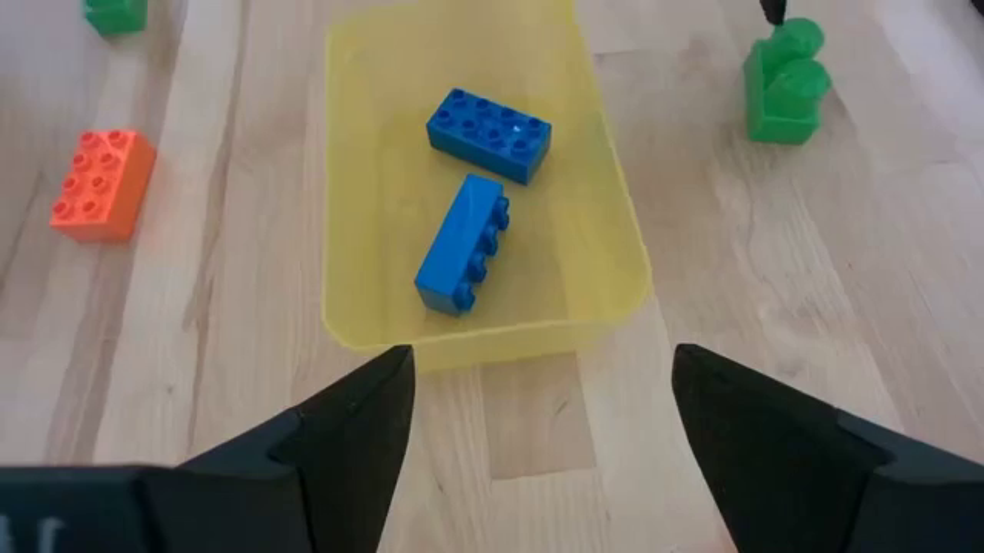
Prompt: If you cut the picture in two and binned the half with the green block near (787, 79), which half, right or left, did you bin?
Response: right

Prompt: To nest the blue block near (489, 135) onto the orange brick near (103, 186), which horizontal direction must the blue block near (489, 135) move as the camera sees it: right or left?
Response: left

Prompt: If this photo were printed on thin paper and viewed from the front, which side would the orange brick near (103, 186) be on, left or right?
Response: left

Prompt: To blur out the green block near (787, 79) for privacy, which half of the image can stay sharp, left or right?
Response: left

